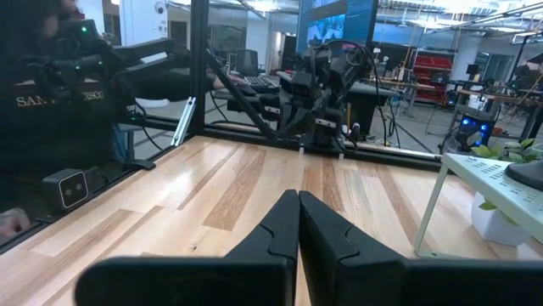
The photo places the spot at pixel (236, 119) at a depth of eighty-eight centimetres.
The spot at pixel (382, 218) and the spot at pixel (377, 252) are forty-five centimetres apart.
Between the spot at pixel (382, 218) and the spot at pixel (441, 42), the object deeper in the scene is the spot at pixel (441, 42).
Measured from the camera, the spot at pixel (522, 113) is three hundred seventy-six centimetres away.
